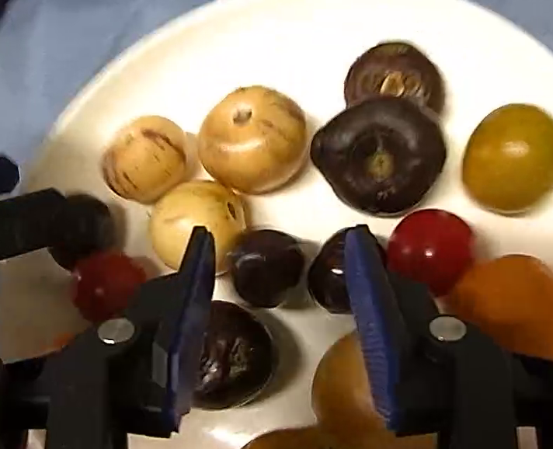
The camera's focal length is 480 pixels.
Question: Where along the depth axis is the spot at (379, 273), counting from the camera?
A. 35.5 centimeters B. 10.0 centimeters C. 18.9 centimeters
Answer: B.

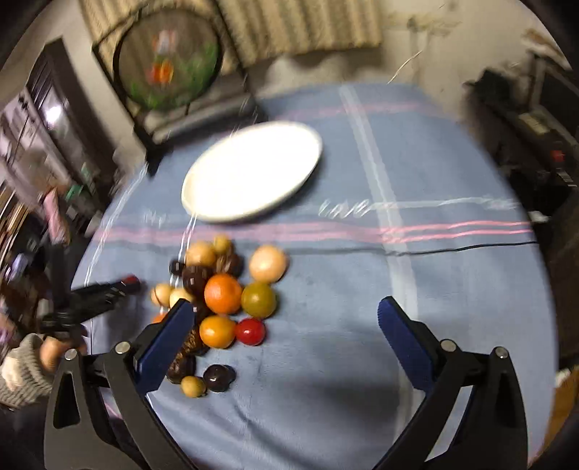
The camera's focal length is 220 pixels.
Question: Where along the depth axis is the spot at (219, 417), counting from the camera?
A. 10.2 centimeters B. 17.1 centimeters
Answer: B.

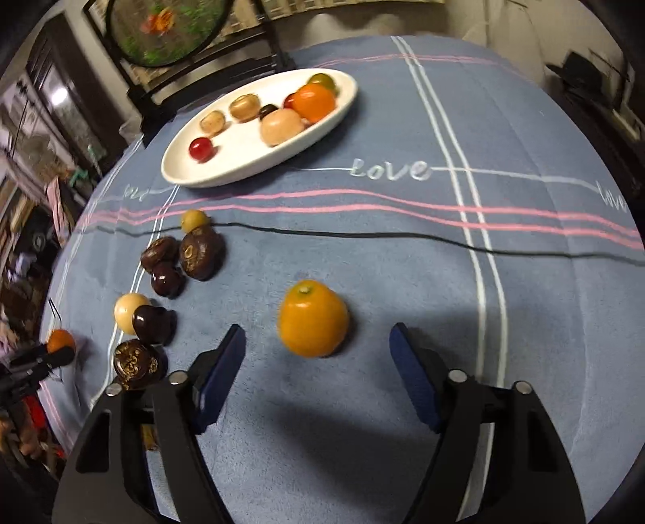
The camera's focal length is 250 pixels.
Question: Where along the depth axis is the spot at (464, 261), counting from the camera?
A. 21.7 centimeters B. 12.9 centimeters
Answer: B.

